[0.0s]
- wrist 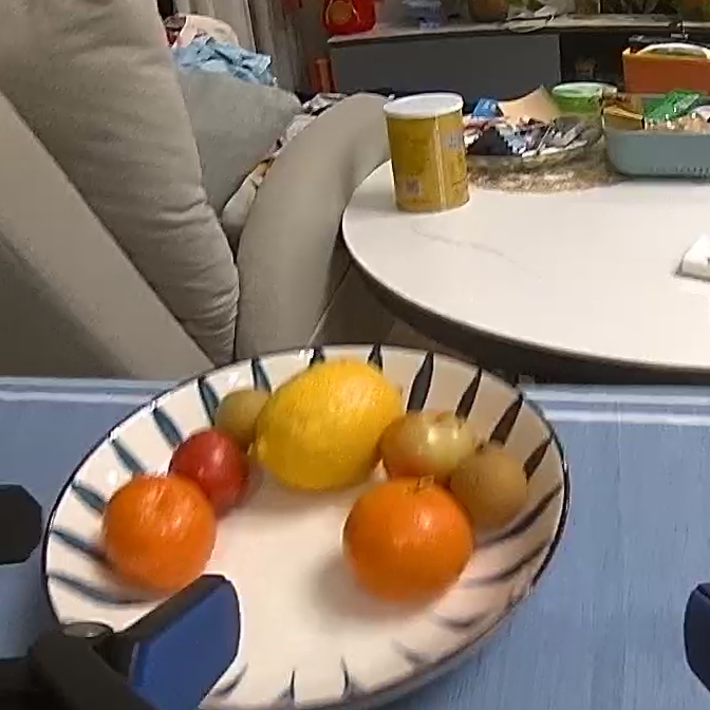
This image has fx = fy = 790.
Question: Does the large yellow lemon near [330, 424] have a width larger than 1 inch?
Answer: Yes.

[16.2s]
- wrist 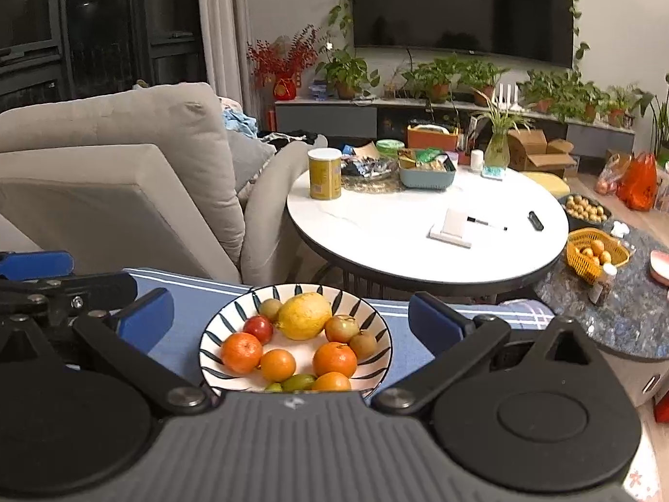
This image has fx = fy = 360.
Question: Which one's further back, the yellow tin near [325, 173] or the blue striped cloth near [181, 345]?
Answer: The yellow tin.

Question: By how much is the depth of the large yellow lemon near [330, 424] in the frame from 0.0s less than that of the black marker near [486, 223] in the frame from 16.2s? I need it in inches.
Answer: 19.1 inches.

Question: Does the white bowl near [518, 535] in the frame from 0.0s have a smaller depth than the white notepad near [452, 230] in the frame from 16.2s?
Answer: Yes.

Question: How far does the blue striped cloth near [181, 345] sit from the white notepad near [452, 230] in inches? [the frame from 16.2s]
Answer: 23.1 inches.

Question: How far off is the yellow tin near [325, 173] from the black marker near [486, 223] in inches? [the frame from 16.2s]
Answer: 16.6 inches.

